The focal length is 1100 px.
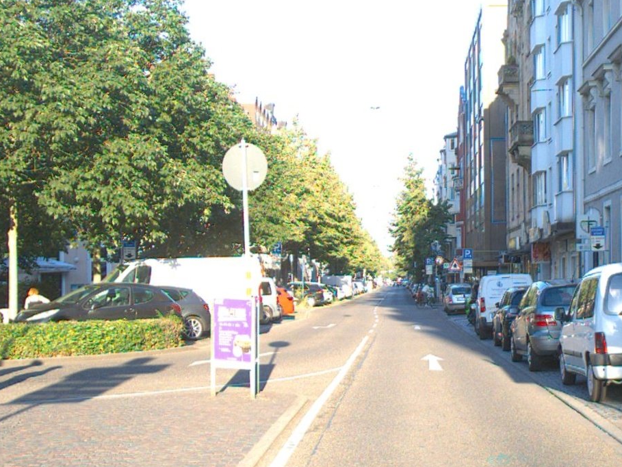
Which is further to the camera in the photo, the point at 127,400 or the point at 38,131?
the point at 38,131

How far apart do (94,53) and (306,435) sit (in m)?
18.2

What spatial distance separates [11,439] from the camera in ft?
36.3

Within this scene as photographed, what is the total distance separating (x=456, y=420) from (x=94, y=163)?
17176 mm

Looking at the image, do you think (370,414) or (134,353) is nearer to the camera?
(370,414)

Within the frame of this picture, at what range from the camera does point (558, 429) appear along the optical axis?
12.0 meters

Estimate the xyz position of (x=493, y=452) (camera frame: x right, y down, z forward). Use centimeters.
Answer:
(172, 198, 1031)

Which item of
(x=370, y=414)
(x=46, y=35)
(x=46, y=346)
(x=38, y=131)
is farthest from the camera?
(x=46, y=35)

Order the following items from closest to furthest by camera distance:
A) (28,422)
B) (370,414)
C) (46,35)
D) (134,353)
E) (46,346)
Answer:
1. (28,422)
2. (370,414)
3. (46,346)
4. (134,353)
5. (46,35)

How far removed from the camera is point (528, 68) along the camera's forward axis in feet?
188

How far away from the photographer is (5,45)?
25.5 meters

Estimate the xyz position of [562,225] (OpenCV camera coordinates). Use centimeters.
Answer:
(946, -32, 4101)

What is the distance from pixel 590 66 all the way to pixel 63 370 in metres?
25.2

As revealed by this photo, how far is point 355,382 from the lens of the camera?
59.6ft

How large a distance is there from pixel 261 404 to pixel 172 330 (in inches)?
480

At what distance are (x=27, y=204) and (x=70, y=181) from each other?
452 cm

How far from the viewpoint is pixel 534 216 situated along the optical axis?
51.2 metres

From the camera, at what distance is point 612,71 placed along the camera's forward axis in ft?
111

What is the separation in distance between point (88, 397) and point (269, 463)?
21.0 ft

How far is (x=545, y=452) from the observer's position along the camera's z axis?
33.2 ft

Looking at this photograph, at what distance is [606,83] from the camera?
35.4m

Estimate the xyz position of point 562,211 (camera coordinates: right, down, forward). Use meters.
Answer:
(9.77, -0.86, 42.30)

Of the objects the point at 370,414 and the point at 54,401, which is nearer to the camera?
the point at 370,414
